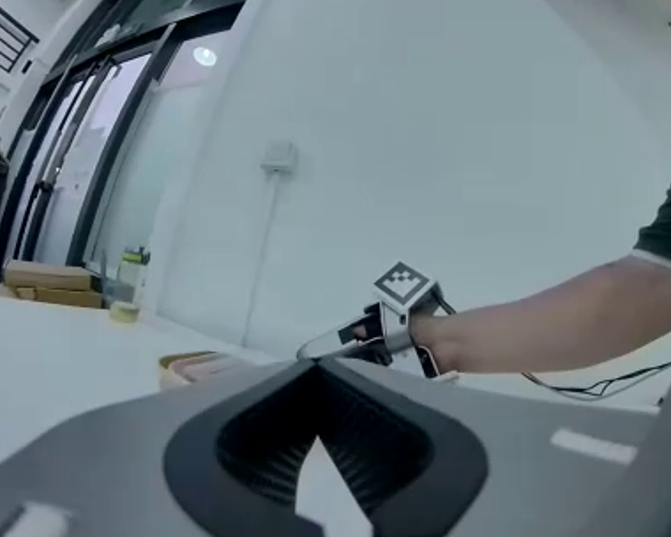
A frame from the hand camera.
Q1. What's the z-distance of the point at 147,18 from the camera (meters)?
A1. 1.714 meters or so.

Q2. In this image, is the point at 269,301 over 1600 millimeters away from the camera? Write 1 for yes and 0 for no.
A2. 0

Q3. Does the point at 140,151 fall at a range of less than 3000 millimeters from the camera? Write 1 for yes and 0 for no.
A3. 1

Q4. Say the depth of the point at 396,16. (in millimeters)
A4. About 693 millimeters from the camera.

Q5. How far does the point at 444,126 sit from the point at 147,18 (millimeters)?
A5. Somewhere around 3425 millimeters.

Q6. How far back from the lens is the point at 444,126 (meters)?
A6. About 0.630 meters.

